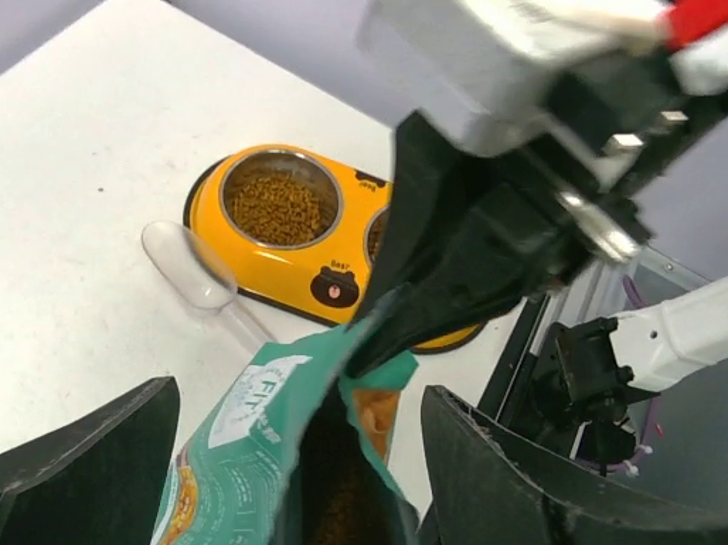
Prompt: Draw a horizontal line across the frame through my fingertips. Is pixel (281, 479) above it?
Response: No.

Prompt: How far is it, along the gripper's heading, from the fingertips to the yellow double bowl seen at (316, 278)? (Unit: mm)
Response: Approximately 337 millimetres.

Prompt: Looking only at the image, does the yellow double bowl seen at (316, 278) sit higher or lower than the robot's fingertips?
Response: Higher.

